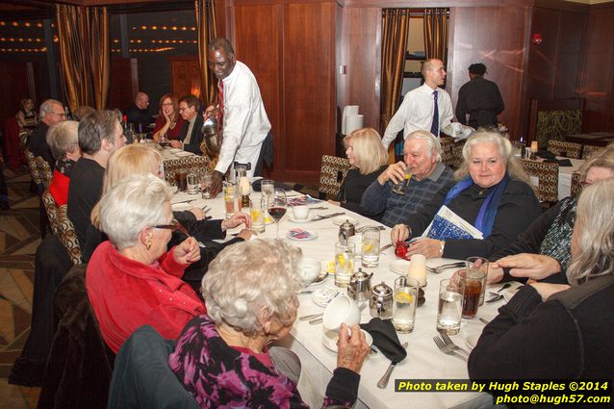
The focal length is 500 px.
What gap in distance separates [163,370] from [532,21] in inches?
324

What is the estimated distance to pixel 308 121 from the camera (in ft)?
24.6

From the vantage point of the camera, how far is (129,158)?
103 inches

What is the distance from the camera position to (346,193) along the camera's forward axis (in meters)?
3.75

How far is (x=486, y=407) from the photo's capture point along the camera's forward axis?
57.8 inches

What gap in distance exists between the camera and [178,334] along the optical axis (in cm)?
166

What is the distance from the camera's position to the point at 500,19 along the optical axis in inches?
304

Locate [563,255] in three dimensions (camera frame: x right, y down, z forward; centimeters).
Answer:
(115, 23, 225)

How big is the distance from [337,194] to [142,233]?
2.48 meters

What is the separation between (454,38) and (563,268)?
21.3 feet

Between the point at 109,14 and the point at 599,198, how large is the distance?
862 centimetres

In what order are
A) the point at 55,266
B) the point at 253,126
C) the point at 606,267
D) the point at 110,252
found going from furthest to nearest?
1. the point at 253,126
2. the point at 55,266
3. the point at 110,252
4. the point at 606,267

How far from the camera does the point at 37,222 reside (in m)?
5.93

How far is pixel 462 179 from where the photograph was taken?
286 centimetres

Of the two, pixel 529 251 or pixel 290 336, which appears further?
pixel 529 251

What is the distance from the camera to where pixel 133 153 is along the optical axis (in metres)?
2.65

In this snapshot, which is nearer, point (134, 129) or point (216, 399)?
point (216, 399)

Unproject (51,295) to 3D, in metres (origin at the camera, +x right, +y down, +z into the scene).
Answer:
(-1.09, 0.39, 2.14)

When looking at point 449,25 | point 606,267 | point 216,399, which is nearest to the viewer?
point 216,399

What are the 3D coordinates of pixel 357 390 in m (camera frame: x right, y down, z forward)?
(0.14, 0.52, 1.40)

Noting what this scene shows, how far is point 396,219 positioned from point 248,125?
6.20 ft

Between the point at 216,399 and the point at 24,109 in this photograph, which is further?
the point at 24,109

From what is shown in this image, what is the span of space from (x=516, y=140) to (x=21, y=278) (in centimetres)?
709
